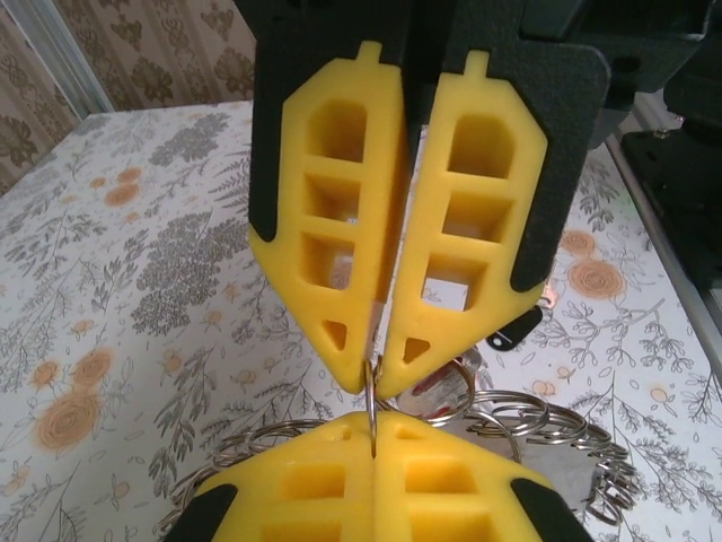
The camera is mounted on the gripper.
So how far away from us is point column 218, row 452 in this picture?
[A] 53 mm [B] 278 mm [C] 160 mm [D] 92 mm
B
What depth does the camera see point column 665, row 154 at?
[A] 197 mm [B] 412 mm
B
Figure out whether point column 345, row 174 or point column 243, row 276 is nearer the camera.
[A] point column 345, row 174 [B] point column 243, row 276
A
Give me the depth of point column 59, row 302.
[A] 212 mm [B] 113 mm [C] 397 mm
C
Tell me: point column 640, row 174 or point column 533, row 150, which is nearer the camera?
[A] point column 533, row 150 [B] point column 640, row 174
A
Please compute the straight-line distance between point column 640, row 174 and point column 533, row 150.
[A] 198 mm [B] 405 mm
B
